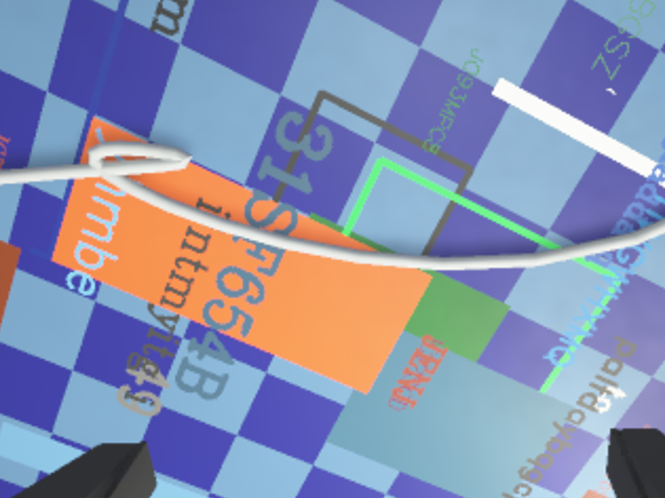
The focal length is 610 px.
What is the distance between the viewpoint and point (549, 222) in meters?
0.293

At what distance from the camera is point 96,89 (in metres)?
0.310

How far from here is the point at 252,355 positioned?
0.350 meters

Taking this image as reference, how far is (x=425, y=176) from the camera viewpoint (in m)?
0.296

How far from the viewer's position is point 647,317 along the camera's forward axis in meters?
0.302
